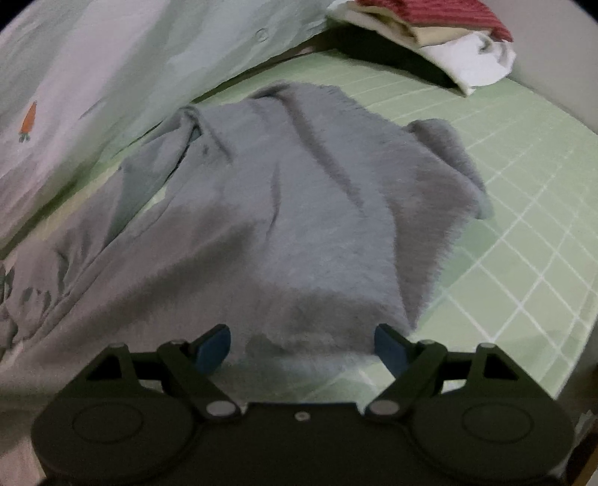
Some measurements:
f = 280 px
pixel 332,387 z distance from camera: 5.2in
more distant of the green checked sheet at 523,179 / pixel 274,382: the green checked sheet at 523,179
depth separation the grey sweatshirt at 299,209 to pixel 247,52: 6.3in
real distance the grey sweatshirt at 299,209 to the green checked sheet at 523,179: 8.7in
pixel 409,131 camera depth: 8.0in
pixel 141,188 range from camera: 9.7in
